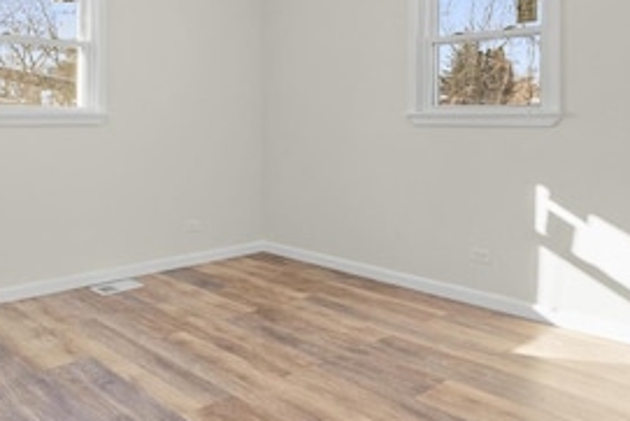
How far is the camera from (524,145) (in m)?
3.61

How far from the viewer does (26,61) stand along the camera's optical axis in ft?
12.3

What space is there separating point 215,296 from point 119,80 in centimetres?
163

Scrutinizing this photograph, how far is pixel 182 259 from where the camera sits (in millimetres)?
4682

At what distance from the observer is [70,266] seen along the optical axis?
406 centimetres

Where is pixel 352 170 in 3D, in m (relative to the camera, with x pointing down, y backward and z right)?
(-0.32, -4.56, 0.26)

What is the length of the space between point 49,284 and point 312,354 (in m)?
1.89

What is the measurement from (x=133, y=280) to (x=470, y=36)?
277cm

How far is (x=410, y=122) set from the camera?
13.6ft

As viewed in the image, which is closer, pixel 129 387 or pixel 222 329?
pixel 129 387

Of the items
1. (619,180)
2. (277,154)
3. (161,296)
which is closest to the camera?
(619,180)

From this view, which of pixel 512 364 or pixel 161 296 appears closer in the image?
pixel 512 364

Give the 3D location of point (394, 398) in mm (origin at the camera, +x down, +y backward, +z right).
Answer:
(721, -2663, 300)

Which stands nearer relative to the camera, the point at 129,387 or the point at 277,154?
the point at 129,387

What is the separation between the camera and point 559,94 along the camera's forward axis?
3.40m

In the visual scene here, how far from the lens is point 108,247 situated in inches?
167

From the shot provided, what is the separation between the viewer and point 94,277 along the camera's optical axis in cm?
418

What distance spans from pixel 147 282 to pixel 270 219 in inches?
52.6

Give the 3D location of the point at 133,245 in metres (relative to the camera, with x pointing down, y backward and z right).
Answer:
(0.23, -4.40, -1.31)

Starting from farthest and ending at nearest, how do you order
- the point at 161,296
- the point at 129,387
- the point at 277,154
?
the point at 277,154
the point at 161,296
the point at 129,387

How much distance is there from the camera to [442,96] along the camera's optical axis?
4070 millimetres

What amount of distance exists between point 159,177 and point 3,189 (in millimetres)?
1133

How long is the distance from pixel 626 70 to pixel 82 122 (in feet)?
10.7
